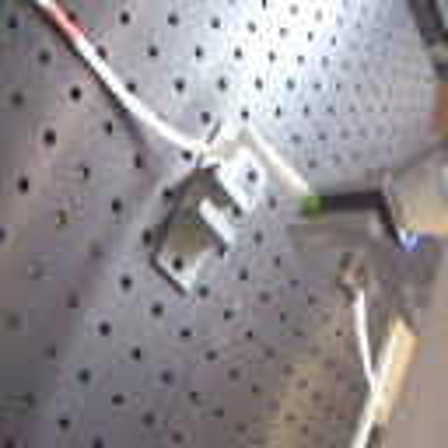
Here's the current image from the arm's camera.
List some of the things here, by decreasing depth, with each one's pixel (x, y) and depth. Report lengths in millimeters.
1. white cable: [365, 425]; 361 mm
2. gray metal bracket: [201, 225]; 224 mm
3. white cable: [89, 54]; 192 mm

